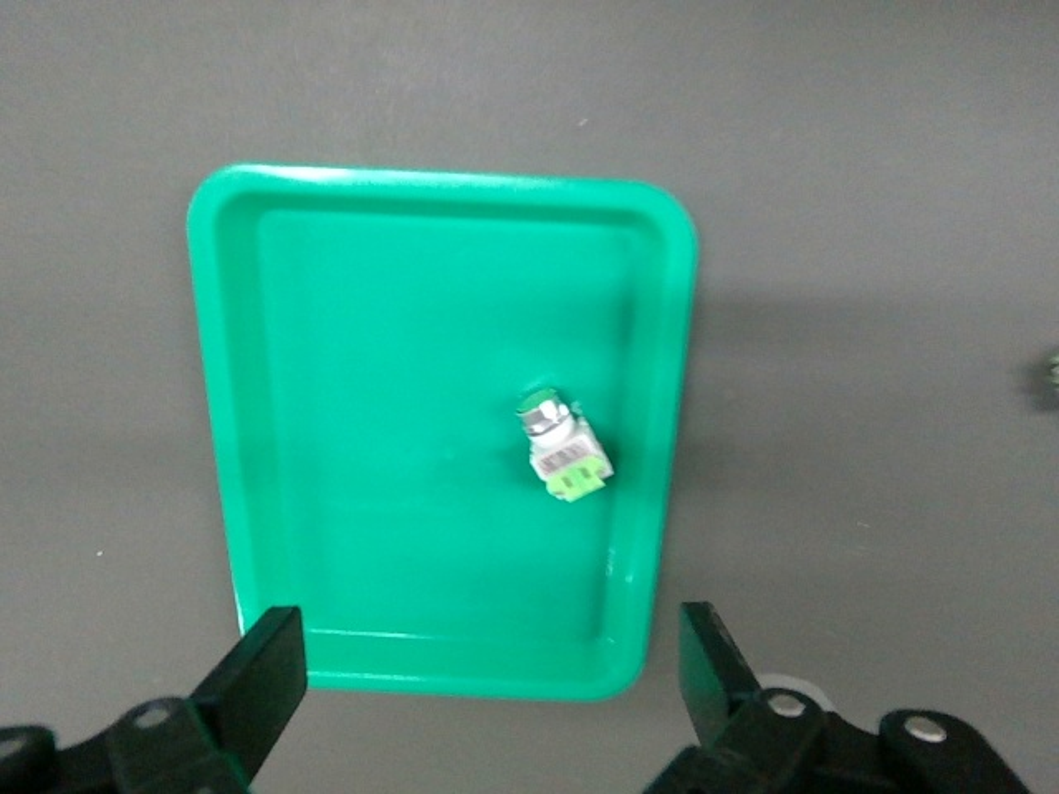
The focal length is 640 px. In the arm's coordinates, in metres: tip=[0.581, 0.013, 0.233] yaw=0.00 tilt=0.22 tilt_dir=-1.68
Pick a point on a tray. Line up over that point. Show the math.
Tray: at (250, 414)
Going straight down, the gripper lands at: (525, 397)
Error right in the image: about -0.161 m
Error up in the image: about -0.005 m
Image right, in the arm's axes = (cos(yaw), sin(yaw)) = (cos(0.00), sin(0.00)) = (1.000, 0.000)
Image up, in the arm's axes = (-sin(yaw), cos(yaw)) = (0.000, 1.000)
Move = error right * image right + error up * image up = -0.161 * (1.000, 0.000) + (-0.005) * (0.000, 1.000) = (-0.161, -0.005) m
Target = tip + move = (0.581, 0.013) + (-0.161, -0.005) = (0.420, 0.008) m
Distance to move = sqrt((-0.161)^2 + (-0.005)^2) = 0.161 m
Lined up to begin with (within 0.02 m)? 0.161 >= 0.02, so no
